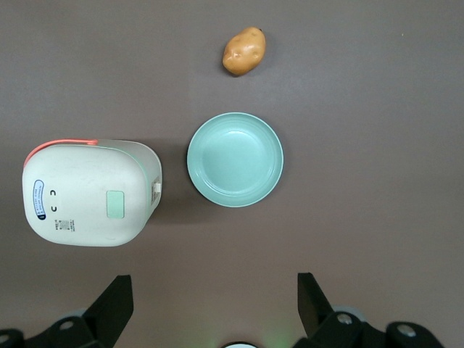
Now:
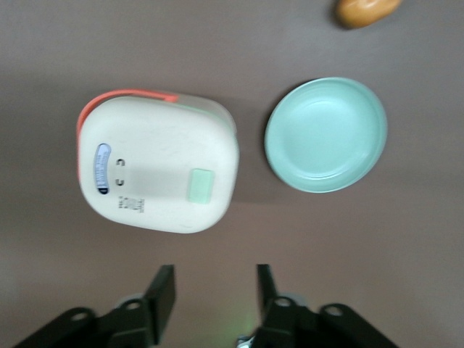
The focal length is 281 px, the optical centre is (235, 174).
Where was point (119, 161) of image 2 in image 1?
[51, 192]
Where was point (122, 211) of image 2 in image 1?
[59, 232]
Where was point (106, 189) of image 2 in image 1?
[44, 215]
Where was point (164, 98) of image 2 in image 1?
[87, 142]
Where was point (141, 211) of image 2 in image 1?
[73, 230]
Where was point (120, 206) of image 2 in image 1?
[56, 228]
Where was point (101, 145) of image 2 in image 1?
[37, 181]
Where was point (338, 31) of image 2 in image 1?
[230, 78]
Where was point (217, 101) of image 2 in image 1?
[146, 142]
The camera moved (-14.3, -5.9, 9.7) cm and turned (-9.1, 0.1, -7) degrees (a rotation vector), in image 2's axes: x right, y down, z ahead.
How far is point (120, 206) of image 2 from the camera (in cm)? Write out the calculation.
Same point in image 1: (56, 228)
Lens distortion: small
Without the rotation = (56, 228) rotated by (9.1, -0.1, 7) degrees = (55, 161)
Disparity in x = 55 − 120 = -65 px
Pixels from centre = 55 − 235 = -180 px
Depth = (focal length × move right − pixels from centre × move ahead) / disparity = (281 × (-14.3) − (-180) × 9.7) / (-65) = (-4018.3 − (-1746)) / (-65) = -2272.3 / (-65) = 35.0 cm
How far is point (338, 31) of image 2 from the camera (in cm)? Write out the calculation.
Same point in image 1: (230, 78)
Lens distortion: small
Without the rotation = (230, 78) rotated by (9.1, -0.1, 7) degrees = (245, 25)
Disparity in x = 245 − 338 = -93 px
Pixels from centre = 245 − 235 = 10 px
Depth = (focal length × move right − pixels from centre × move ahead) / disparity = (281 × (-14.3) − 10 × 9.7) / (-93) = (-4018.3 − 97) / (-93) = -4115.3 / (-93) = 44.3 cm
